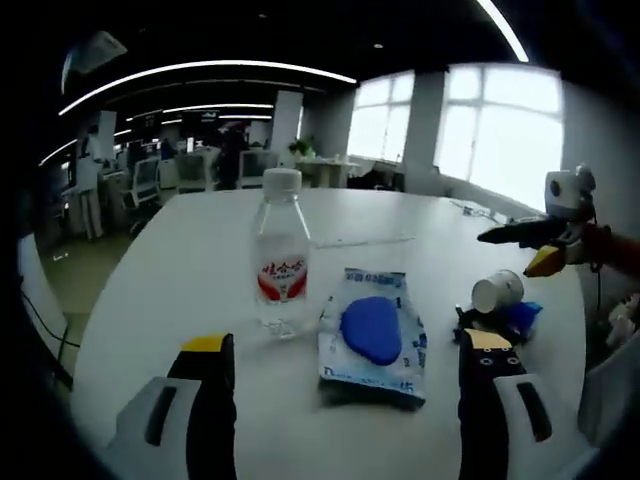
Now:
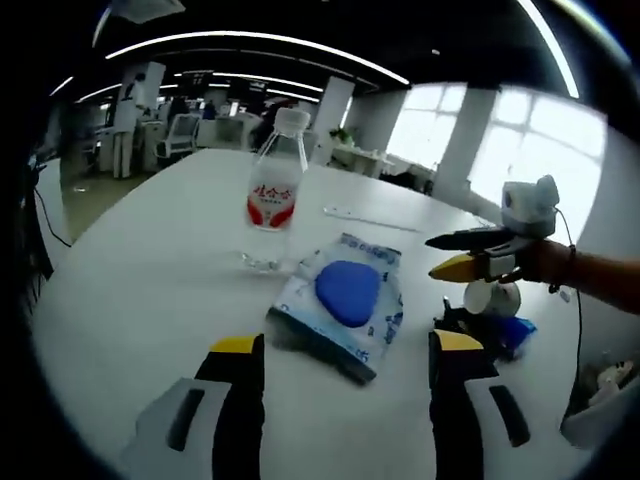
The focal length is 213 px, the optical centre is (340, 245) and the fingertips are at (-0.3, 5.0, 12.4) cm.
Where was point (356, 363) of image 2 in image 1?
[406, 398]
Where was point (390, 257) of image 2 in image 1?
[396, 280]
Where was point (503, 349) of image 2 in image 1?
[518, 336]
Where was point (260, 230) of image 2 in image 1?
[278, 303]
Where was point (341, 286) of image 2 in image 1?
[365, 327]
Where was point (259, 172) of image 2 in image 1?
[260, 246]
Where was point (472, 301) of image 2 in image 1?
[480, 301]
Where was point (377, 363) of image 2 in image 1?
[420, 388]
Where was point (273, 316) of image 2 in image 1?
[324, 386]
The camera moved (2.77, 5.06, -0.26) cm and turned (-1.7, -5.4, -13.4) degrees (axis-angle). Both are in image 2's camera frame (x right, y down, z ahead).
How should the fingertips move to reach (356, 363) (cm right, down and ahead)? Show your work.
Match in image 1: (406, 398)
Lens distortion: too large to triangulate
Estimated depth ≈ 15.1 cm
Right of the camera ≈ 1.3 cm
Down from the camera ≈ 9.5 cm
Offset = (right, down, depth) - fingertips = (1.3, 9.5, 15.1) - (-0.3, 5.0, 12.4) = (1.6, 4.5, 2.7) cm
Is that point where the fingertips would close? no
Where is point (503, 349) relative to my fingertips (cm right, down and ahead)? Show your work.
Match in image 1: (518, 336)
Lens distortion: too large to triangulate
Estimated depth ≈ 20.8 cm
Right of the camera ≈ 23.2 cm
Down from the camera ≈ 14.9 cm
Offset = (right, down, depth) - fingertips = (23.2, 14.9, 20.8) - (-0.3, 5.0, 12.4) = (23.5, 9.9, 8.4) cm
Is that point where the fingertips would close? no
